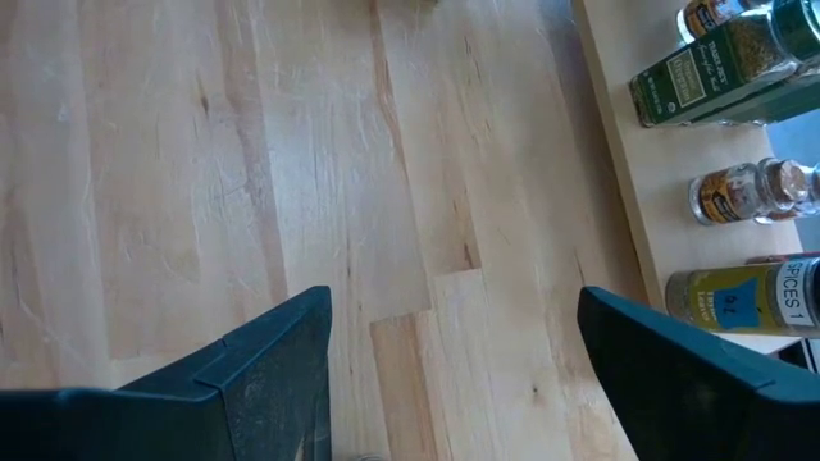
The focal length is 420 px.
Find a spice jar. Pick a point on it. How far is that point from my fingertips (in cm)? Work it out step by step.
Where the fingertips would meet: at (457, 301), depth: about 10.9 cm
Spice jar: at (747, 191), depth: about 29.0 cm
Ahead = object depth - fingertip depth = 29.0 - 10.9 = 18.1 cm
Right of the fingertips: about 22.2 cm
Down from the fingertips: about -4.6 cm
Distance = sqrt(ahead^2 + right^2 + down^2) = sqrt(18.1^2 + 22.2^2 + (-4.6)^2) = 29.0 cm
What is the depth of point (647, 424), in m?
0.08
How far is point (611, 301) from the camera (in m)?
0.09
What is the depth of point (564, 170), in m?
0.34
